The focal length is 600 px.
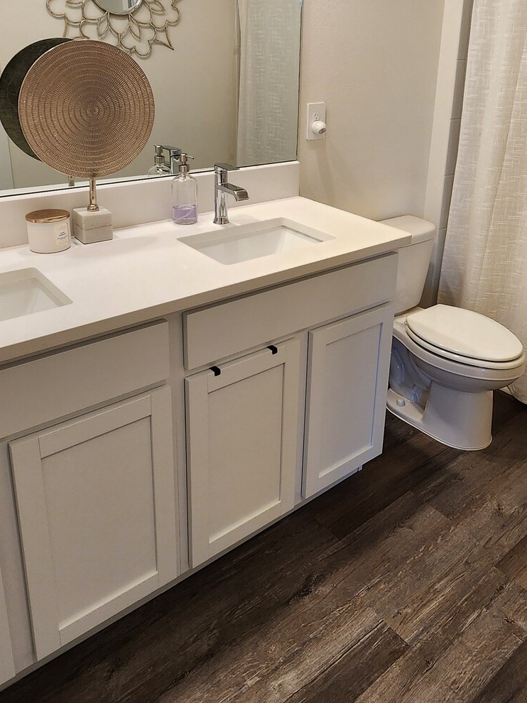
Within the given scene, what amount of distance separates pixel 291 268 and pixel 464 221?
1233 millimetres

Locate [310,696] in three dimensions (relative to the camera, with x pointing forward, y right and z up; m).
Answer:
(1.48, 0.11, -0.71)

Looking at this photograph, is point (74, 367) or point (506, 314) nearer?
point (74, 367)

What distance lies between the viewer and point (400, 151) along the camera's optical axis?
2.25m

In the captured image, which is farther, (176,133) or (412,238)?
(412,238)

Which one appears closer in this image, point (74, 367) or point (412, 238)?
point (74, 367)

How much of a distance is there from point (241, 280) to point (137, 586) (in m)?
0.73

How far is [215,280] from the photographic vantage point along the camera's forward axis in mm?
1321

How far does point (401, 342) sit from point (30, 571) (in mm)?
1361

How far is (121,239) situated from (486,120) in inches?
57.0

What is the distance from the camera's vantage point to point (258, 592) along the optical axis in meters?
1.70

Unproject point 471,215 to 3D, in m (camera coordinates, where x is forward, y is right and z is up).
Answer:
(2.27, 0.83, 0.55)

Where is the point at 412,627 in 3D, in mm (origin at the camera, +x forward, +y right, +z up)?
(1608, 371, -639)

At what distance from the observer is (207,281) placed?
1317 mm

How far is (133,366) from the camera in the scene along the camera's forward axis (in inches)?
50.5

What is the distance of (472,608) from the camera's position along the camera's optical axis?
164 cm

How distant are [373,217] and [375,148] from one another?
10.9 inches

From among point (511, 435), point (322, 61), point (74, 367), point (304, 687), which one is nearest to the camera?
point (74, 367)

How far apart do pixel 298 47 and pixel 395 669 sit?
66.5 inches

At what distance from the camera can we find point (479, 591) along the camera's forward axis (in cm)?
168

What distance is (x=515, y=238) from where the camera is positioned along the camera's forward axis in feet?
7.18

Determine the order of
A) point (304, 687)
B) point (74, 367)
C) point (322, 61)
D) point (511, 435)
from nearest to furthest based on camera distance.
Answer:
point (74, 367), point (304, 687), point (322, 61), point (511, 435)

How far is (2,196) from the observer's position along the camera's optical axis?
1.45m
